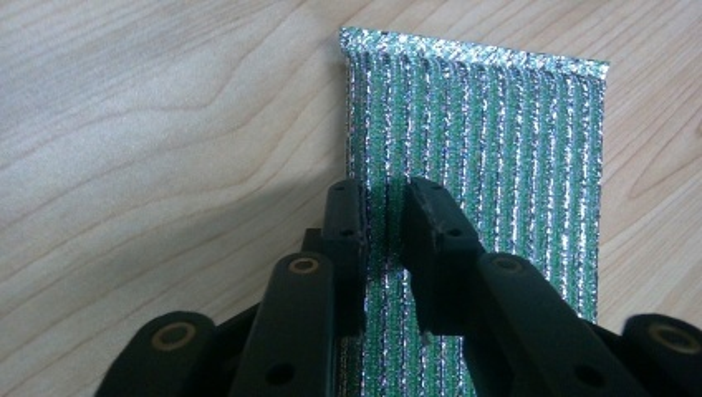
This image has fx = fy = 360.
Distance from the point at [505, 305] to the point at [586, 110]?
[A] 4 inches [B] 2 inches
A
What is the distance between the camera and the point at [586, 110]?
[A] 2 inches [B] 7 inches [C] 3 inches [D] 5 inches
D
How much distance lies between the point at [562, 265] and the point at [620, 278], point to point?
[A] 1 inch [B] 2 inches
B
